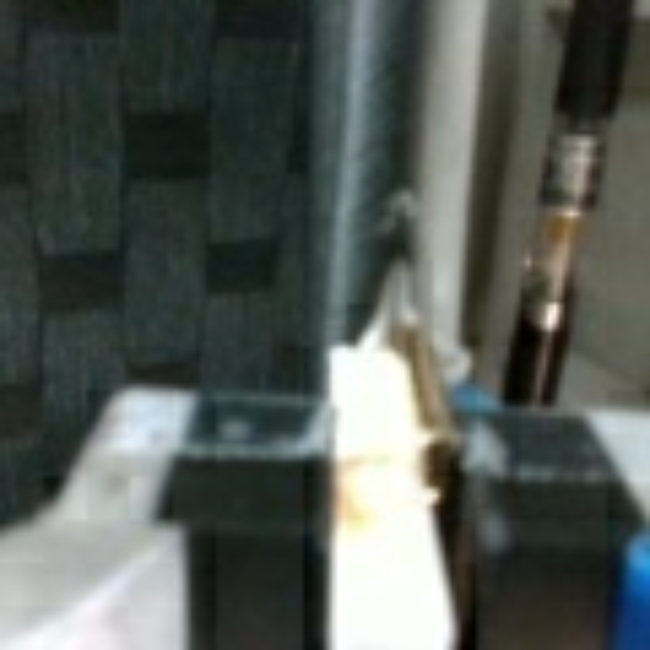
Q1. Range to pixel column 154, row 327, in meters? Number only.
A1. 0.385

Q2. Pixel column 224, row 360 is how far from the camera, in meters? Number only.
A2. 0.411

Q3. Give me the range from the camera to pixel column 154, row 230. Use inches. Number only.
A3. 14.2

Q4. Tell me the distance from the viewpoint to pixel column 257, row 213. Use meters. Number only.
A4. 0.377

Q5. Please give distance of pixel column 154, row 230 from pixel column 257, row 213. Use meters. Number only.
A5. 0.047

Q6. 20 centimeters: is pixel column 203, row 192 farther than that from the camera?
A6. yes

